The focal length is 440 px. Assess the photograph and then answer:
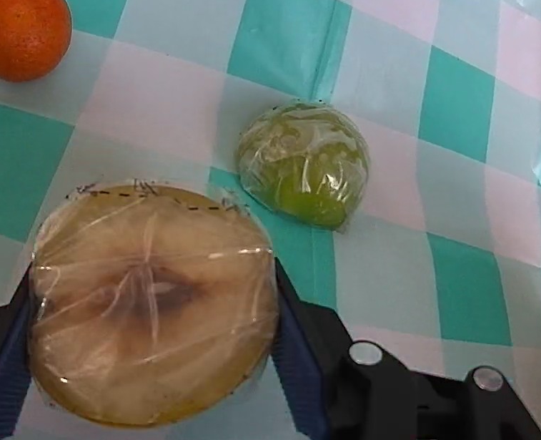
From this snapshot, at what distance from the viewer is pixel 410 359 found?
0.553ft

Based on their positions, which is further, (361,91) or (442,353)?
(361,91)

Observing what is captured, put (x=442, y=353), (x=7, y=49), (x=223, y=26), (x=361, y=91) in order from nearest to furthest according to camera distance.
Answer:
1. (x=7, y=49)
2. (x=442, y=353)
3. (x=223, y=26)
4. (x=361, y=91)

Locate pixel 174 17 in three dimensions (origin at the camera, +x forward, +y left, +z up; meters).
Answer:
(0.195, 0.044, 0.098)

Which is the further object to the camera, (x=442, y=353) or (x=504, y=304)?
(x=504, y=304)

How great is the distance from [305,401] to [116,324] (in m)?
0.045

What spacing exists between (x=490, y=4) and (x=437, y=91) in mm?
81

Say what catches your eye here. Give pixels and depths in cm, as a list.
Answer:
- checked tablecloth (408,47): 22.7 cm

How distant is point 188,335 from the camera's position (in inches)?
3.83

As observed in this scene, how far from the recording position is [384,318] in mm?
175

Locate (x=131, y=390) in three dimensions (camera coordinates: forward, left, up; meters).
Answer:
(0.087, 0.028, -0.038)

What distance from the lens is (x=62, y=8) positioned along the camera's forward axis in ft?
0.481

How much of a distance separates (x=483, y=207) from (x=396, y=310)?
10.7cm

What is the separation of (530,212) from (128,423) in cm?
27.4

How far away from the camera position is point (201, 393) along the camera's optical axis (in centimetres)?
9.2

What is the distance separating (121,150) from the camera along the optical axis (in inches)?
6.46

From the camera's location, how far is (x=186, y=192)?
0.381 ft

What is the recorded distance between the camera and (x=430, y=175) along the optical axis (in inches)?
9.29
